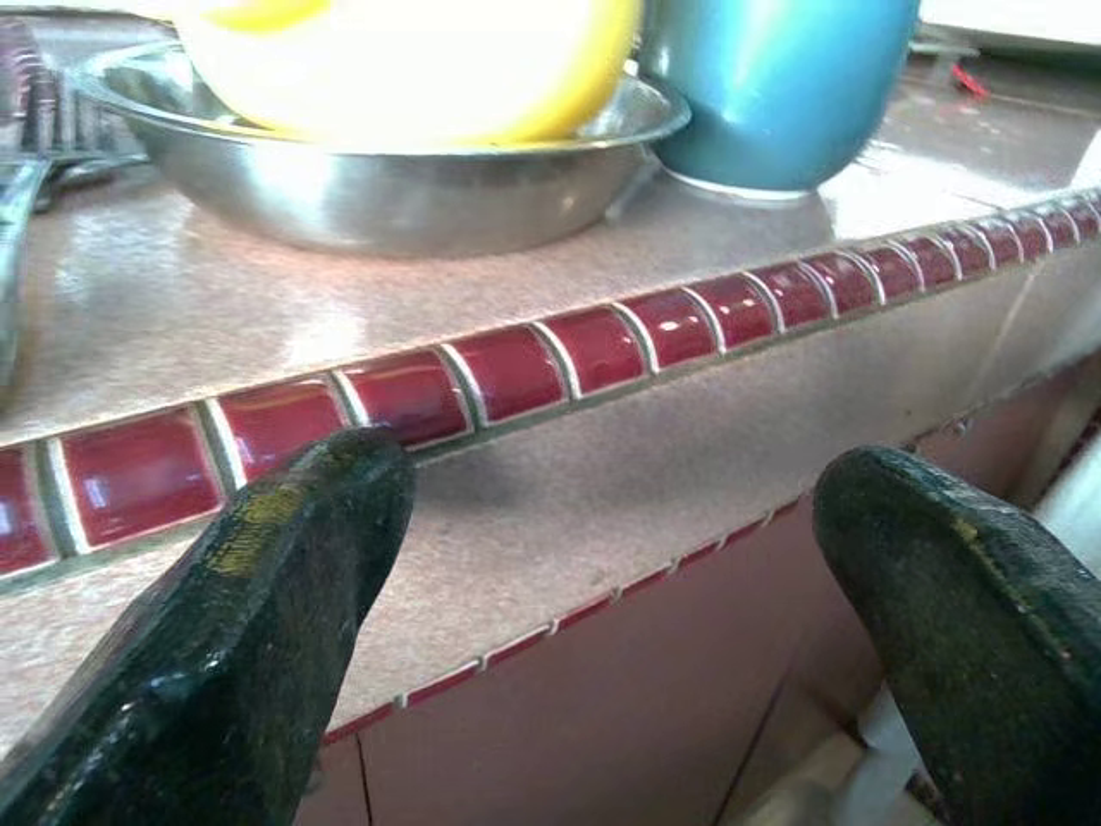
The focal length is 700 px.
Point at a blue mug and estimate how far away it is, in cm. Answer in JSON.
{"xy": [785, 81], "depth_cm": 19.9}
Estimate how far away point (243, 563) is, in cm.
6.2
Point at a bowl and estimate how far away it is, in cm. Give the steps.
Pixel: (484, 198)
Endpoints: (137, 138), (634, 175)
Apparent span = √((634 - 137)² + (175 - 138)²) = 498 px
Actual span ≈ 11.4 cm
Distance = focal length · actual span / apparent span = 700 · 11.4 / 498 = 16.0 cm
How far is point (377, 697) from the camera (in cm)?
14.9
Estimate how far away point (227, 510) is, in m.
0.07
